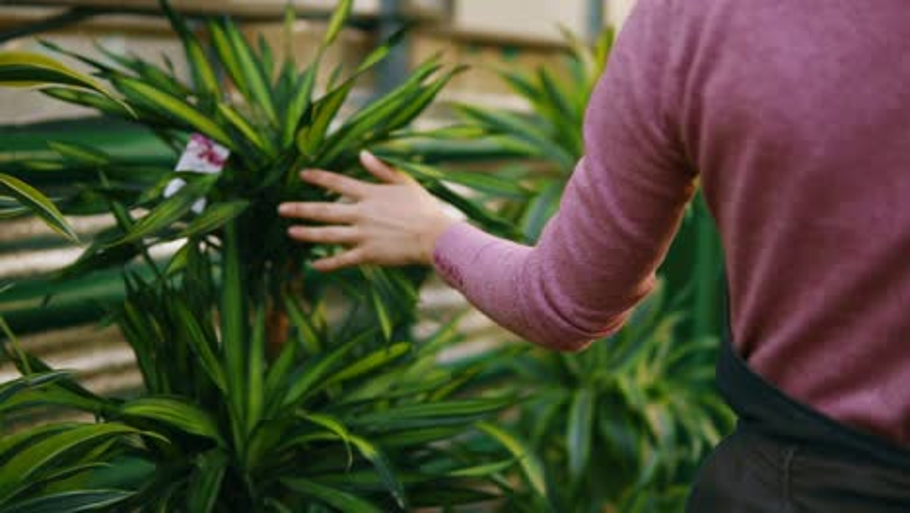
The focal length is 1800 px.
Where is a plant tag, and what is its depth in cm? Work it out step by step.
Position in the image: (199, 164)
Opposite edges: (170, 197), (212, 140)
Size in the image = √((212 − 170)² + (197 − 140)²) = 71 px
Real size ≈ 6.0 cm
Distance = focal length × real size ÷ size in the image = 1800 × 6.0 ÷ 71 = 152.1 cm
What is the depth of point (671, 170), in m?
1.138
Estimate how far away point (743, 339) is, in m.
1.180
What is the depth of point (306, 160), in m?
1.523
